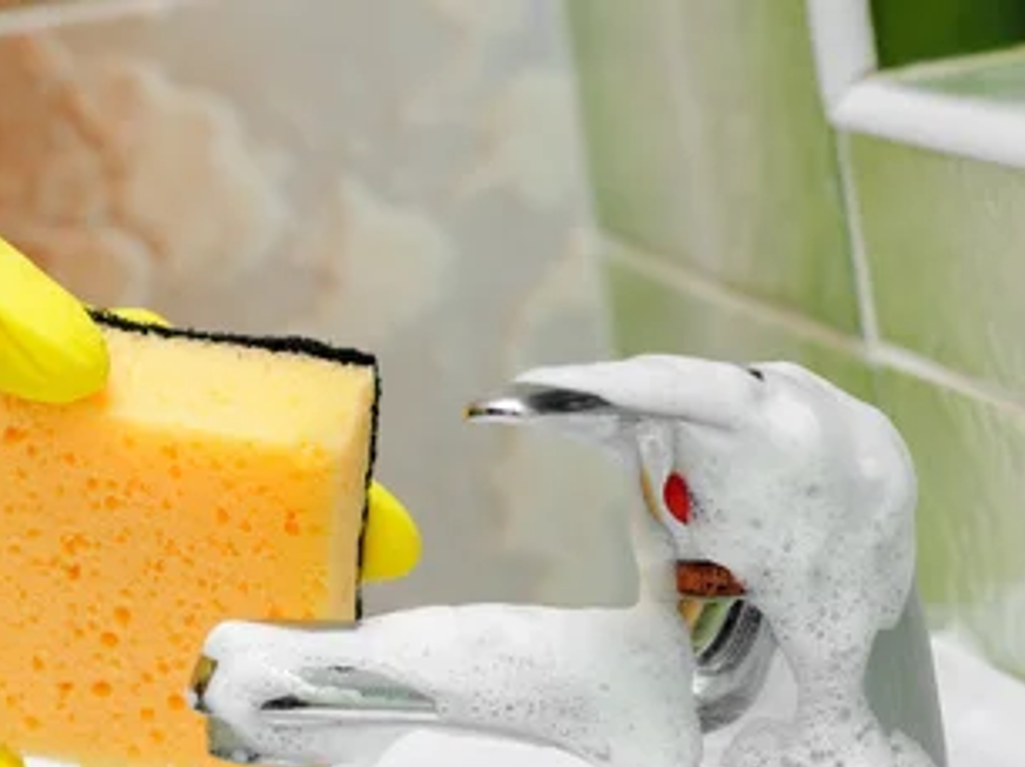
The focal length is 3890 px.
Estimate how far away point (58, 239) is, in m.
1.045
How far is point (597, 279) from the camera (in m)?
1.058
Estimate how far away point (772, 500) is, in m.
0.683
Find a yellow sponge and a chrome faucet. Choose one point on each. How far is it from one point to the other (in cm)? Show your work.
Yellow sponge: pixel (15, 527), depth ≈ 77.2 cm
Chrome faucet: pixel (701, 624), depth ≈ 70.5 cm
Difference in the image plane ≈ 12.9 cm
Depth difference = 77.2 - 70.5 = 6.7 cm
Straight-line distance = √(difference in the image plane² + depth difference²) = √(12.9² + 6.7²) = 14.5 cm
